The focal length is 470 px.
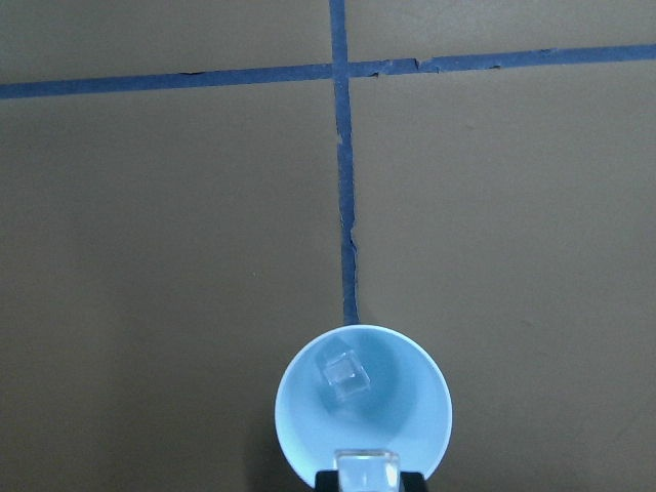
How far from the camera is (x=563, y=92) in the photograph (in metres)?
0.29

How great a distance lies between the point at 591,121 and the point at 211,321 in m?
0.27

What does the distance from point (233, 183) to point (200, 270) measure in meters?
0.06

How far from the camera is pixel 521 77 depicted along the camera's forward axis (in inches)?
11.62

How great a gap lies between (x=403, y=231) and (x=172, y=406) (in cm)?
17.8

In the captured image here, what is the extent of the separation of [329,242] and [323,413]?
0.10 meters

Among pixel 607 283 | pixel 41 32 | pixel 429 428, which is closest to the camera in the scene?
pixel 429 428

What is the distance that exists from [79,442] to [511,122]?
0.33 m

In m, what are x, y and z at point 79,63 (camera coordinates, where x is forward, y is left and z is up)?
(0.305, 0.161, 0.117)

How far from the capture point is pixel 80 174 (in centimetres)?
30.1

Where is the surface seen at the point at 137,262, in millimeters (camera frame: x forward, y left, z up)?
(297, 120, -12)

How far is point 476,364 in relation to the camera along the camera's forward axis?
0.29m

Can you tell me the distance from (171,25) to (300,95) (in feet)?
0.32

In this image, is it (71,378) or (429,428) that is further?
(71,378)

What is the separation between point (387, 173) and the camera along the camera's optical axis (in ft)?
0.97

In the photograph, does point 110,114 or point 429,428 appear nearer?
point 429,428

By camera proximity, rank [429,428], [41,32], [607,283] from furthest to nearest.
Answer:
[41,32], [607,283], [429,428]

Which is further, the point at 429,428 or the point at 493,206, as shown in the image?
the point at 493,206

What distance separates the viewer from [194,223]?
0.30 metres

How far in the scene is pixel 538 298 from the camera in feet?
0.94

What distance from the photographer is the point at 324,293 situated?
0.29 metres

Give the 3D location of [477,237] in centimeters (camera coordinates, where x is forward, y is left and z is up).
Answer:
(29.1, -9.1, 0.4)

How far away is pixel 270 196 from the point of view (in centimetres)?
29.6
